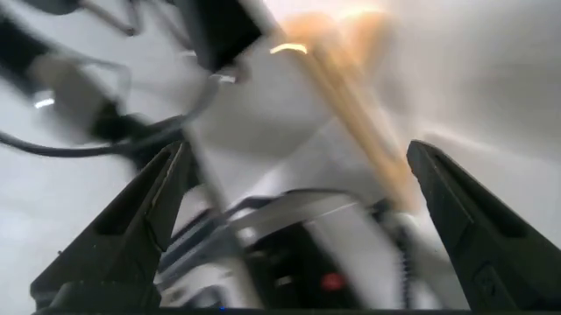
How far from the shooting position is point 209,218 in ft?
1.473

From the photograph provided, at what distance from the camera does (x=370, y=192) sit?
764 millimetres
